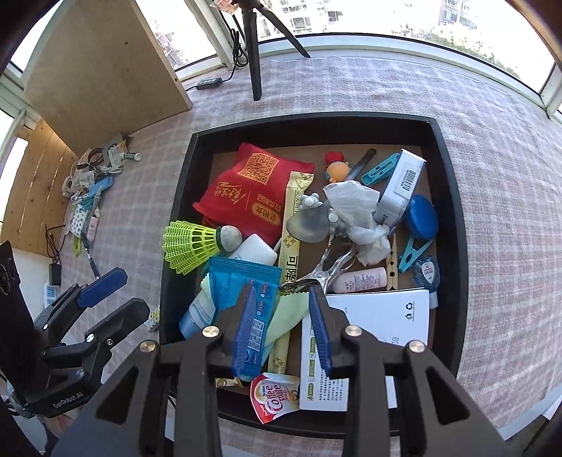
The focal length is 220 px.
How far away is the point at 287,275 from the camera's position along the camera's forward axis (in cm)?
20.3

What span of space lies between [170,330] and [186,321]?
0.088 feet

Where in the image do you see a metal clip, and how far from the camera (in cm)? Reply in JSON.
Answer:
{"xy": [323, 267], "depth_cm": 19.5}

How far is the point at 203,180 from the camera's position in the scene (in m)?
0.28

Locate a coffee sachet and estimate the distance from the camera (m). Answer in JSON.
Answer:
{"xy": [274, 394], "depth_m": 0.181}

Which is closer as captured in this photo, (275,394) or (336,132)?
(275,394)

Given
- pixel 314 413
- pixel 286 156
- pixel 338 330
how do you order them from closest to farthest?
1. pixel 338 330
2. pixel 314 413
3. pixel 286 156

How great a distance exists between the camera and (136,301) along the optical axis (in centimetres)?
12.0

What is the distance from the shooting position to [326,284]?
0.18 meters

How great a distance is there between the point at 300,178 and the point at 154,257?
240mm

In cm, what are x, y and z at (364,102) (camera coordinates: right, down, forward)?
(12.3, -19.5, 26.1)

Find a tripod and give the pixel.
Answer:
(253, 46)

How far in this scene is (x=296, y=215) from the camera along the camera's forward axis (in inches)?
7.72

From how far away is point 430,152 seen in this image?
0.20m

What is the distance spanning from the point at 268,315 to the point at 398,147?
0.25 metres

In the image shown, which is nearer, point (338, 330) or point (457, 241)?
point (338, 330)

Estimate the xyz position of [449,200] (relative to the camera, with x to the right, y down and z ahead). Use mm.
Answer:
(167, -34, 165)

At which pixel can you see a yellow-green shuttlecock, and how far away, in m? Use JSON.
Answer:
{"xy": [190, 243], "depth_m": 0.202}

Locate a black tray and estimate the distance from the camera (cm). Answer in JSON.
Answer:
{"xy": [453, 211], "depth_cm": 15.9}

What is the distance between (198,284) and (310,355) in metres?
0.16

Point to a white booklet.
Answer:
[372, 327]

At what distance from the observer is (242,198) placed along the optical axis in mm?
216

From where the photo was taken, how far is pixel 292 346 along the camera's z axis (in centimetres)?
20.6
